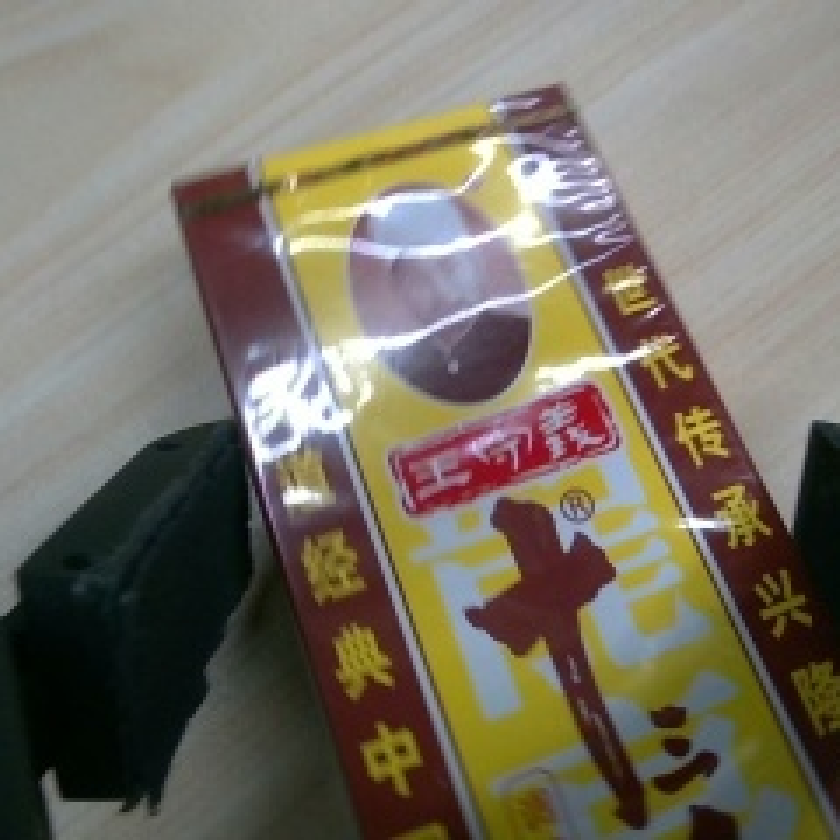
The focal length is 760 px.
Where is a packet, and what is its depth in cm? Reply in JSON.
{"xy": [586, 677], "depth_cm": 8.3}
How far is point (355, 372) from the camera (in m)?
0.094
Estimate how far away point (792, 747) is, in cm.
8.1
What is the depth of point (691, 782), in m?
0.080
